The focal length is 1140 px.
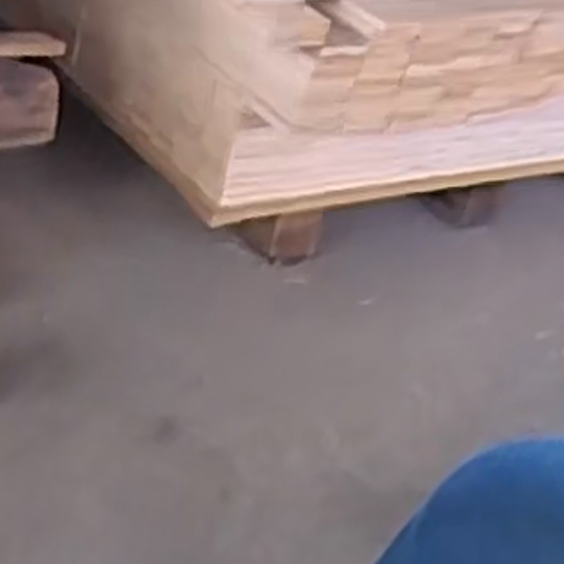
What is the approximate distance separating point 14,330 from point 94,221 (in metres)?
0.39

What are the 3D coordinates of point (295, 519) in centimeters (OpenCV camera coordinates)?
(1.4, 26.1, 130.4)

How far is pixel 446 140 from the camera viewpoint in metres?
1.68

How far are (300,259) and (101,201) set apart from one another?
1.051 feet

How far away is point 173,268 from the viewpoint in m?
1.69

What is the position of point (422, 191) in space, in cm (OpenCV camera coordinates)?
(21.3, -13.9, 173.8)

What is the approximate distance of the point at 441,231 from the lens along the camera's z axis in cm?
184.9

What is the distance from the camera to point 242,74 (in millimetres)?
1422

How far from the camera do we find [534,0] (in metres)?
1.60

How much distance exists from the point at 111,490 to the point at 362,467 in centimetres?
29.2

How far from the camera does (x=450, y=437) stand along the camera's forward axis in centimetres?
142.0

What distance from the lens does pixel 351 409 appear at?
1.43 m

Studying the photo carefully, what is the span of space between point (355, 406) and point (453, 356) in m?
0.22

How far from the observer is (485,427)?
1457 millimetres

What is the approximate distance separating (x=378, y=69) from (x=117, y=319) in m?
0.47

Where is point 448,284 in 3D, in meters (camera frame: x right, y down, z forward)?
(0.256, 0.002, 1.776)

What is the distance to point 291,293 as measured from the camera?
5.646 ft

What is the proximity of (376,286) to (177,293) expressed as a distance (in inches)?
12.08
